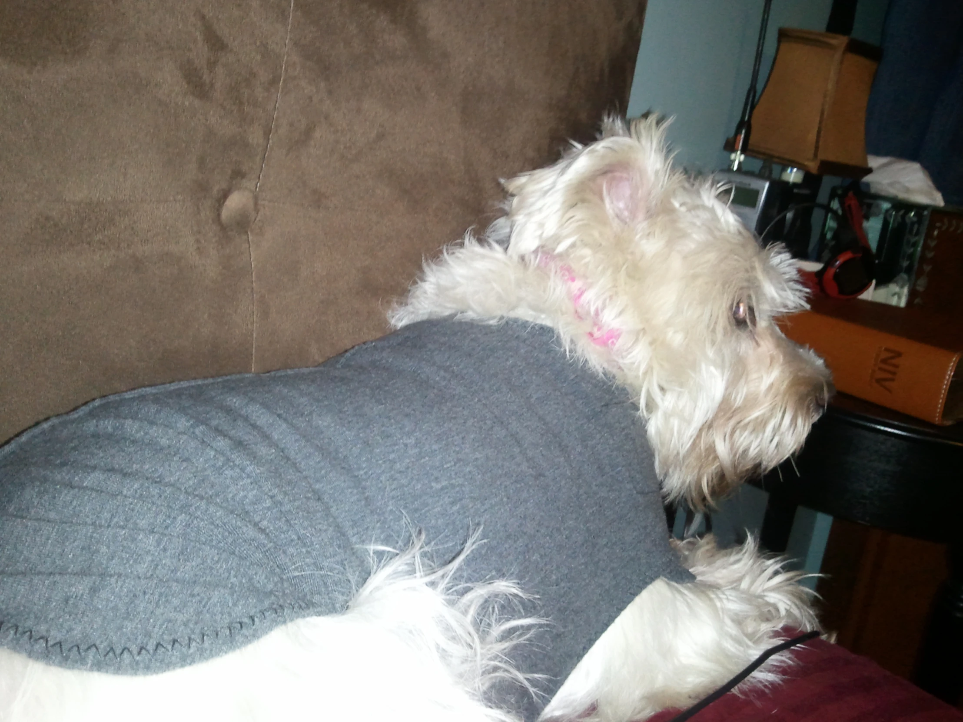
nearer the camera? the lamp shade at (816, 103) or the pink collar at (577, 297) the pink collar
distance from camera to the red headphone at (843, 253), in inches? around 32.7 in
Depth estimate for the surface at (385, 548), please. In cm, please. around 48.2 cm
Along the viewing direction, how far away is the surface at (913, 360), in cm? around 68.5 cm
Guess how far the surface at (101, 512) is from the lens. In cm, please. around 43.7 cm
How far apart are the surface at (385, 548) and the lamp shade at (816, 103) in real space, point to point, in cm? around 60.6 cm
